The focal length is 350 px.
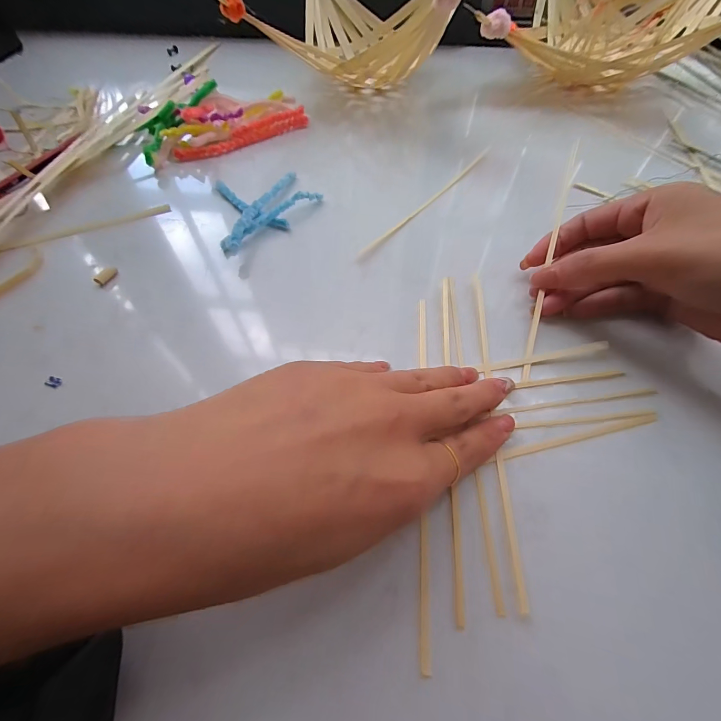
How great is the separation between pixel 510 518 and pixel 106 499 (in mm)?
142

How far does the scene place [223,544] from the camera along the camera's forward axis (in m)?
0.082

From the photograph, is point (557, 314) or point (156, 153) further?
point (156, 153)

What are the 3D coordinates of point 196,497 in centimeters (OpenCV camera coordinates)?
(-3.9, 3.3, 8.2)

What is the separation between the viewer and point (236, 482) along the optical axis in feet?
0.286

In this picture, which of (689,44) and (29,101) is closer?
(689,44)

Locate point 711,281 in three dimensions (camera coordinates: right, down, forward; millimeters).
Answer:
(149, -33, 147)

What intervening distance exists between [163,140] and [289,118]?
0.112 metres

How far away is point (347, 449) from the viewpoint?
0.103 m

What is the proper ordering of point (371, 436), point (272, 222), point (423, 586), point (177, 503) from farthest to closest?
1. point (272, 222)
2. point (423, 586)
3. point (371, 436)
4. point (177, 503)

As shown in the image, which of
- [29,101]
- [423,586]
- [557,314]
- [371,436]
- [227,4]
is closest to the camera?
[371,436]

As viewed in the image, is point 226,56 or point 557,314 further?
point 226,56

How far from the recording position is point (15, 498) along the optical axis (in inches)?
3.01

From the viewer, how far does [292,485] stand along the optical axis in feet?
0.304

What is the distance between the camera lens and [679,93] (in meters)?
0.357

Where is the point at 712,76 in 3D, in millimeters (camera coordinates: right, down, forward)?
(384, -309, 377)

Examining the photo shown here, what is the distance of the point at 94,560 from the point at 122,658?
0.268ft

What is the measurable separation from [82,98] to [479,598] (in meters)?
0.545

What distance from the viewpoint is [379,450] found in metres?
0.107

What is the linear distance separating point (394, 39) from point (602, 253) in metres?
0.255

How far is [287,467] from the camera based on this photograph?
0.308ft

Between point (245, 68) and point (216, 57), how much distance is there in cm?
4.1

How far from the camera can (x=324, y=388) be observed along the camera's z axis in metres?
0.116
